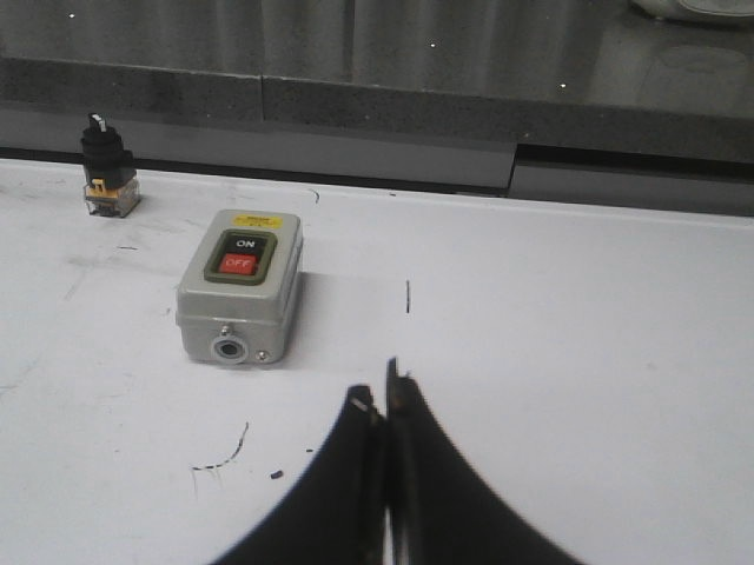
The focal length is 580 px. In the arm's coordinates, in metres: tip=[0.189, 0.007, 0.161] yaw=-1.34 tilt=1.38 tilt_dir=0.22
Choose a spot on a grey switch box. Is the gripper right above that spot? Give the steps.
Grey switch box: pixel (238, 286)
Going straight down, the gripper lands: below the image
Error right in the image ≈ -0.073 m
Error up in the image ≈ 0.177 m
Image right, in the arm's axes = (cos(yaw), sin(yaw)) = (cos(-1.34), sin(-1.34)) = (0.229, -0.973)
Image up, in the arm's axes = (-sin(yaw), cos(yaw)) = (0.973, 0.229)
Move = error right · image right + error up · image up = -0.073 · (0.229, -0.973) + 0.177 · (0.973, 0.229) = (0.156, 0.112) m
New position = tip + move = (0.189, 0.007) + (0.156, 0.112) = (0.345, 0.119) m
Length of the move = √(0.156² + 0.112²) = 0.192 m
Lined up (within 0.02 m)? 0.192 ≥ 0.02, so no
